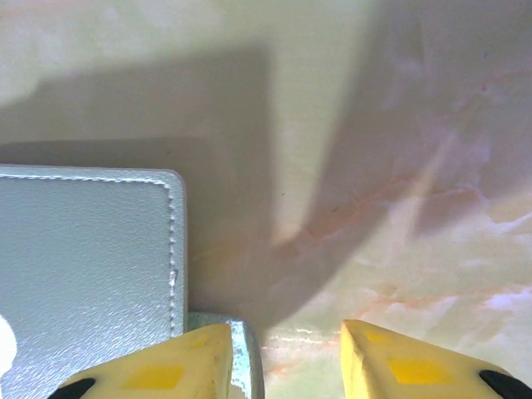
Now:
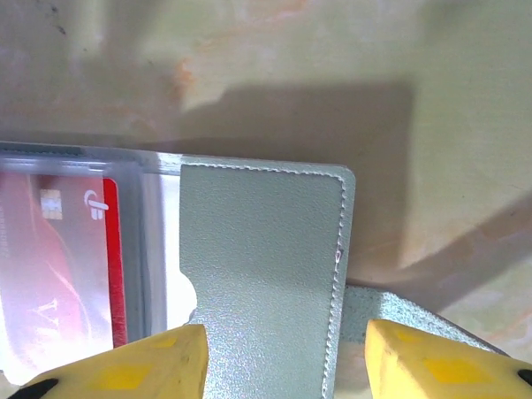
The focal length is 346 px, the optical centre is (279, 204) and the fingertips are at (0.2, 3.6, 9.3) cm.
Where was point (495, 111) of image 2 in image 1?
[303, 101]
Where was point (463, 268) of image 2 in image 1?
[292, 272]
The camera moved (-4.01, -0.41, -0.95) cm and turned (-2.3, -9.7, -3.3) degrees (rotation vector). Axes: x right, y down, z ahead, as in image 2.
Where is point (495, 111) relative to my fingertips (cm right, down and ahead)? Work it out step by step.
Match in image 1: (303, 101)
Lens distortion: small
Corrected for the turn = (303, 101) rotated by (2.3, 9.7, 3.3) degrees = (370, 86)
Parallax in x = 370 - 495 = -125 px
Pixels from centre = 370 - 279 = 91 px
Depth = (focal length × move right - pixels from centre × move ahead) / parallax = (346 × (-4.01) - 91 × (-0.95)) / (-125) = (-1387.46 - (-86.45)) / (-125) = -1301.01 / (-125) = 10.4 cm
Right of the camera = (x - centre x) × depth / focal length = (495 - 279) × 10.4 / 346 = 6.5 cm
Down from the camera = (y - centre y) × depth / focal length = (111 - 204) × 10.4 / 346 = -2.8 cm
Offset = (right, down, depth) - fingertips = (6.5, -2.8, 10.4) - (0.2, 3.6, 9.3) = (6.3, -6.4, 1.1) cm
Would the fingertips close on that exact spot? no
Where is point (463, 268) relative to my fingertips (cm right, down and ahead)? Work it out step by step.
Match in image 1: (292, 272)
Lens distortion: small
Corrected for the turn = (292, 272) rotated by (2.3, 9.7, 3.3) degrees = (348, 261)
Parallax in x = 348 - 463 = -115 px
Pixels from centre = 348 - 279 = 69 px
Depth = (focal length × move right - pixels from centre × move ahead) / parallax = (346 × (-4.01) - 69 × (-0.95)) / (-115) = (-1387.46 - (-65.55)) / (-115) = -1321.91 / (-115) = 11.5 cm
Right of the camera = (x - centre x) × depth / focal length = (463 - 279) × 11.5 / 346 = 6.1 cm
Down from the camera = (y - centre y) × depth / focal length = (268 - 204) × 11.5 / 346 = 2.1 cm
Offset = (right, down, depth) - fingertips = (6.1, 2.1, 11.5) - (0.2, 3.6, 9.3) = (5.9, -1.5, 2.2) cm
Would the fingertips close on that exact spot? no
